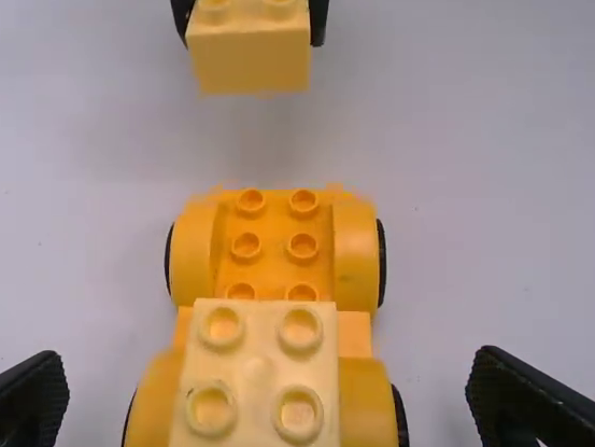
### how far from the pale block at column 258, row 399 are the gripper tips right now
13 millimetres

